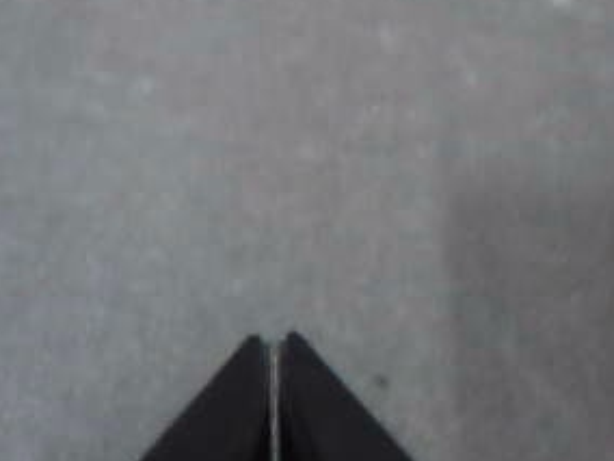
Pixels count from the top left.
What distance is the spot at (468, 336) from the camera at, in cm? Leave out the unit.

30.5

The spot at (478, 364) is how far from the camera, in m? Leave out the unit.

0.297

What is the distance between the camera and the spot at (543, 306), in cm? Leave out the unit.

31.9

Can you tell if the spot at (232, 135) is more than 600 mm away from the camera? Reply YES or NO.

NO

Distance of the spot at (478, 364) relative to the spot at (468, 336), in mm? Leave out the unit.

11

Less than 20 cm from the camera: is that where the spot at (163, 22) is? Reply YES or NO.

NO

